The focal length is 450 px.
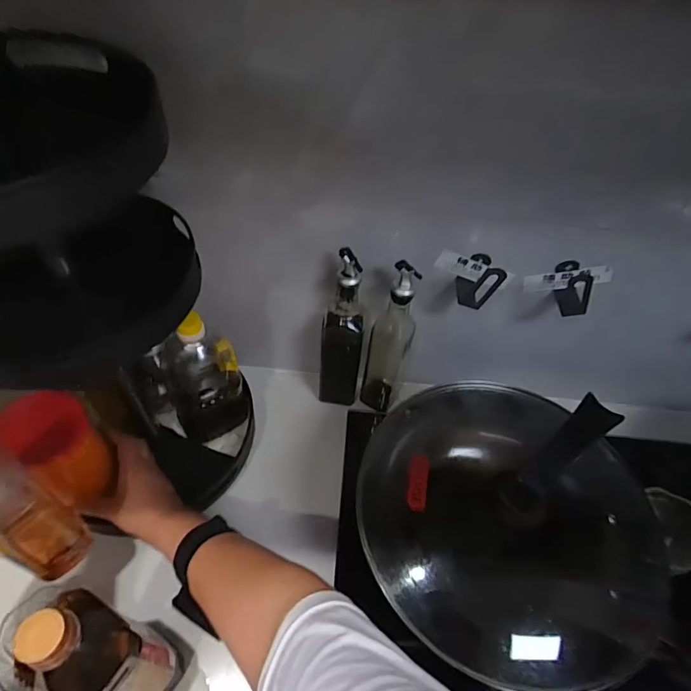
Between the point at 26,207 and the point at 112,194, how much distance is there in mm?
167

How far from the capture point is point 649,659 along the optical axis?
50.9cm

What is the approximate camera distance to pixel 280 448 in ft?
2.289

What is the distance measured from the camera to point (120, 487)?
51.6cm

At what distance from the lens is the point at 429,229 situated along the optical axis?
23.49 inches

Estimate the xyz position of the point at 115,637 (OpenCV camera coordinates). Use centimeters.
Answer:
(-18.5, 23.4, 35.9)

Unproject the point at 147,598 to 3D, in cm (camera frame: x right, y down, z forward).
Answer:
(-24.8, 31.6, 55.8)

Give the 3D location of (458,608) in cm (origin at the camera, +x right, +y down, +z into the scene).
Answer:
(13.4, 31.3, 53.3)

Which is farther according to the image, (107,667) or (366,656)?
(107,667)

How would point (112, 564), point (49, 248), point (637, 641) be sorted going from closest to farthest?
point (49, 248) < point (637, 641) < point (112, 564)

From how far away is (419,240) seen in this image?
60.7 cm

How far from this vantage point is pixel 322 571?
592mm

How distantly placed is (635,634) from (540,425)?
0.240 meters

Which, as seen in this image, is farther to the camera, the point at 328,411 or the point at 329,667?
the point at 328,411

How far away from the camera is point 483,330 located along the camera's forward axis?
715 millimetres

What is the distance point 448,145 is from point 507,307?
0.786 ft

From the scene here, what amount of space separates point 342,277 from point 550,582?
0.467m

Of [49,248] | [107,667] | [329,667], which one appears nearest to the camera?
[329,667]

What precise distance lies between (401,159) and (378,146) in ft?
0.173

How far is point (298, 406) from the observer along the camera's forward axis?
0.741 meters

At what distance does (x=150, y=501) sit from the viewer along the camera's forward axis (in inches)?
20.30

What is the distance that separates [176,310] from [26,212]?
7.25 inches
